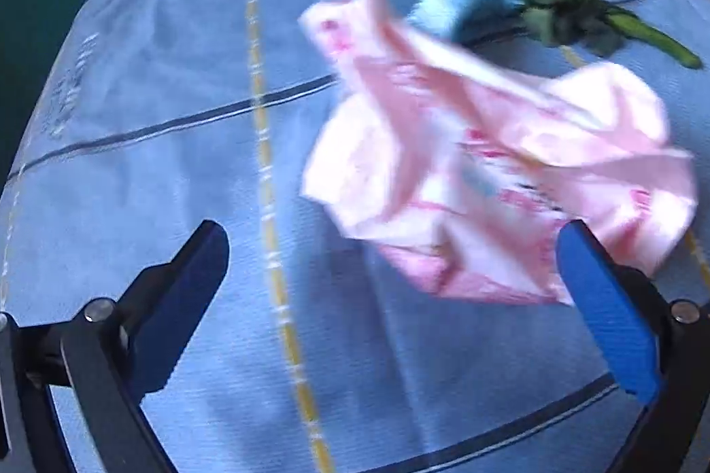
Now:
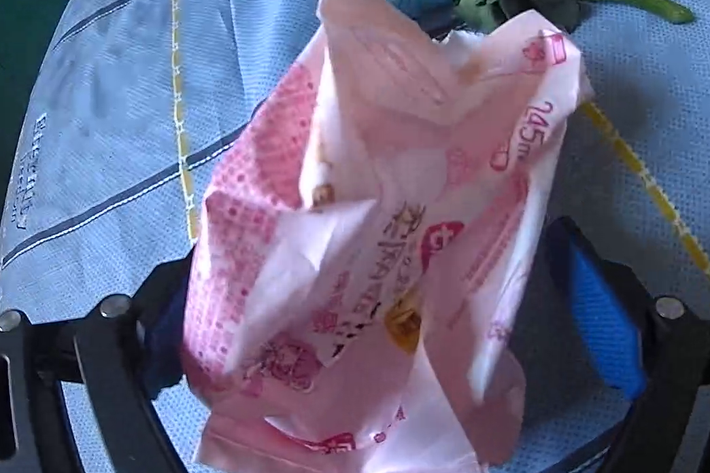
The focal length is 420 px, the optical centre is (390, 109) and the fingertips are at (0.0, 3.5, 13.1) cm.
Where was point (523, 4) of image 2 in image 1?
[574, 26]
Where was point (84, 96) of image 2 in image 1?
[145, 27]
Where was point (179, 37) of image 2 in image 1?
out of view
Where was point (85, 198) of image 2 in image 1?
[138, 118]
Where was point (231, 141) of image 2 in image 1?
[313, 88]
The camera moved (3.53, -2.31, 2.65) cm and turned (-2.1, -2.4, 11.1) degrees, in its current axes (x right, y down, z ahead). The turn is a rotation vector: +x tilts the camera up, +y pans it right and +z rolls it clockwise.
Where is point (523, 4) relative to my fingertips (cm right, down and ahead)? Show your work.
Same point in image 1: (574, 26)
Lens distortion: too large to triangulate
Estimated depth ≈ 15.8 cm
Right of the camera ≈ 5.3 cm
Down from the camera ≈ -4.2 cm
Offset = (right, down, depth) - fingertips = (5.3, -4.2, 15.8) - (0.0, 3.5, 13.1) = (5.3, -7.7, 2.7) cm
Between the fingers? no
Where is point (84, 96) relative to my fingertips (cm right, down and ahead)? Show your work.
Same point in image 1: (145, 27)
Lens distortion: too large to triangulate
Estimated depth ≈ 20.9 cm
Right of the camera ≈ -19.0 cm
Down from the camera ≈ -0.8 cm
Offset = (right, down, depth) - fingertips = (-19.0, -0.8, 20.9) - (0.0, 3.5, 13.1) = (-19.0, -4.3, 7.8) cm
Between the fingers? no
